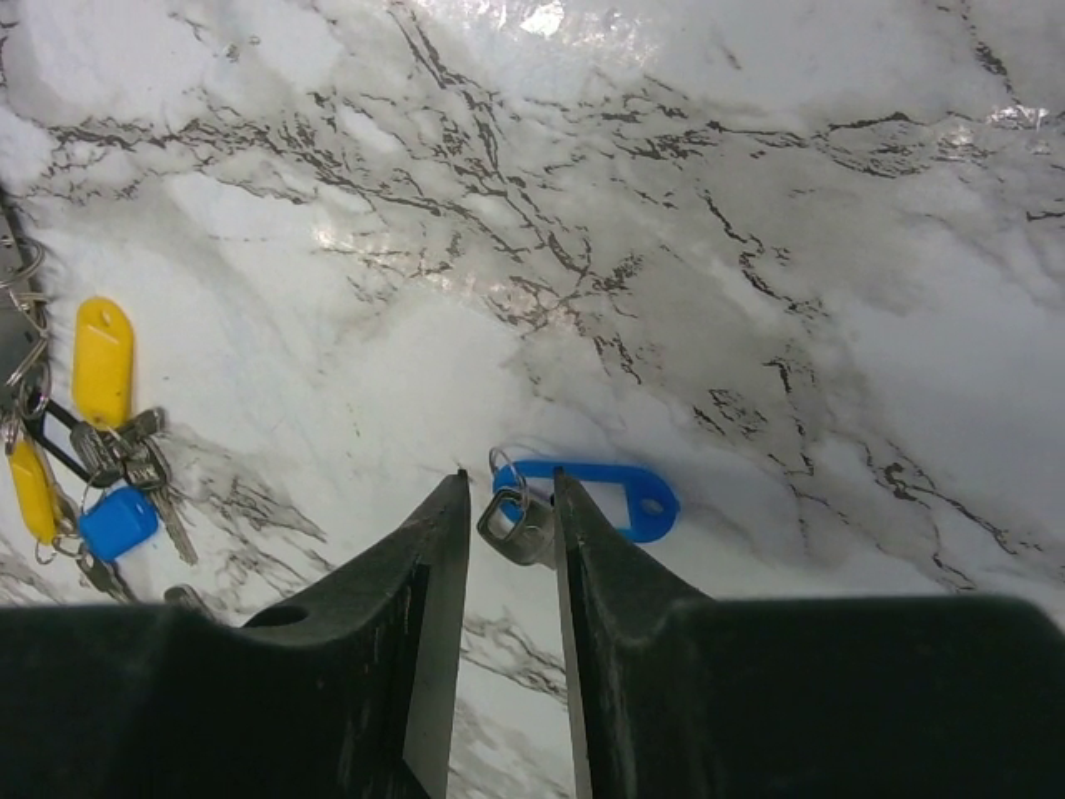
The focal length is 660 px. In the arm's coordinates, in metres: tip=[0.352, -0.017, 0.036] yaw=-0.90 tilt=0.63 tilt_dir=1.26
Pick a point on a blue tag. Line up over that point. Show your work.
Blue tag: at (123, 516)
Spot straight below the gripper: (546, 450)
Gap right in the image ≈ -0.176 m
Gap up in the image ≈ -0.056 m
Image right, in the arm's axes = (cos(yaw), sin(yaw)) = (cos(-0.90), sin(-0.90)) = (0.622, -0.783)
Image up, in the arm's axes = (-sin(yaw), cos(yaw)) = (0.783, 0.622)
Move = gap right × image right + gap up × image up = -0.176 × (0.622, -0.783) + (-0.056) × (0.783, 0.622) = (-0.153, 0.103) m
Target = tip + move = (0.352, -0.017) + (-0.153, 0.103) = (0.199, 0.086) m
Length of the move = √((-0.153)² + 0.103²) = 0.184 m
Already lined up (within 0.02 m)? 0.184 ≥ 0.02, so no
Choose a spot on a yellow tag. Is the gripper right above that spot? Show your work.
Yellow tag: at (105, 332)
Spot straight below the gripper: (546, 450)
Gap right in the image ≈ -0.157 m
Gap up in the image ≈ 0.020 m
Image right, in the arm's axes = (cos(yaw), sin(yaw)) = (cos(-0.90), sin(-0.90)) = (0.622, -0.783)
Image up, in the arm's axes = (-sin(yaw), cos(yaw)) = (0.783, 0.622)
Move = gap right × image right + gap up × image up = -0.157 × (0.622, -0.783) + 0.020 × (0.783, 0.622) = (-0.082, 0.135) m
Target = tip + move = (0.352, -0.017) + (-0.082, 0.135) = (0.270, 0.118) m
Length of the move = √((-0.082)² + 0.135²) = 0.158 m
Lined up (within 0.02 m)? 0.158 ≥ 0.02, so no
